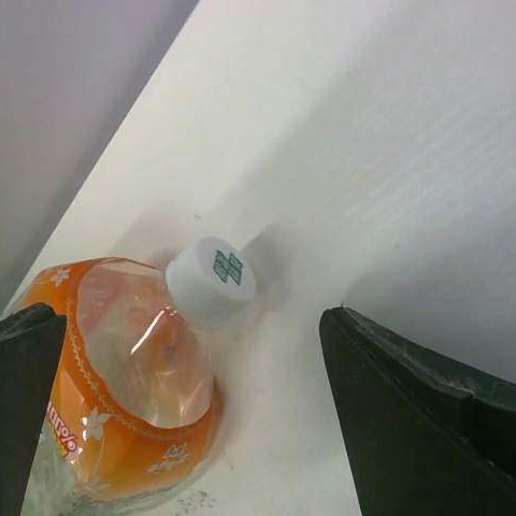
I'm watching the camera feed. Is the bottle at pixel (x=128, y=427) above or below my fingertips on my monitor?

Below

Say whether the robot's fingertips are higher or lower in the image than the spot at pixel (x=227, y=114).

Lower

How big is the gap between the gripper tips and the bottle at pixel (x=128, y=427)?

Approx. 1.9 in

